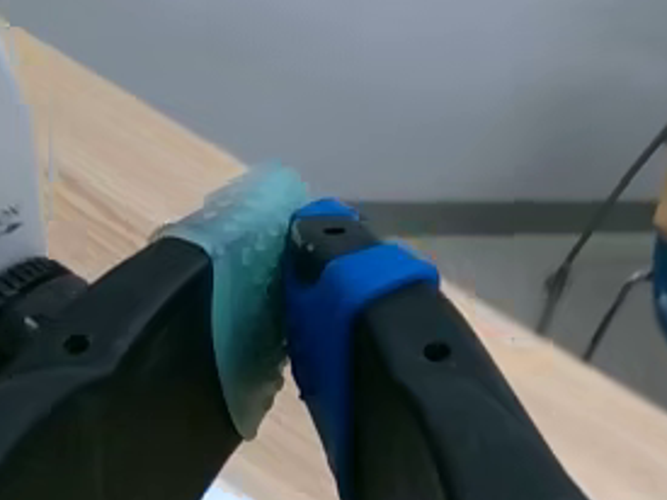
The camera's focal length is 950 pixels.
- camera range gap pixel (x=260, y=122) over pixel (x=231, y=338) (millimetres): 1361
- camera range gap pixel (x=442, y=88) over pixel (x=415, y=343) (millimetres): 1392
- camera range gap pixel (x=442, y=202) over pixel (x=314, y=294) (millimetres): 1584
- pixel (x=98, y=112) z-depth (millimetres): 576
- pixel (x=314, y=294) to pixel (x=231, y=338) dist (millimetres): 11
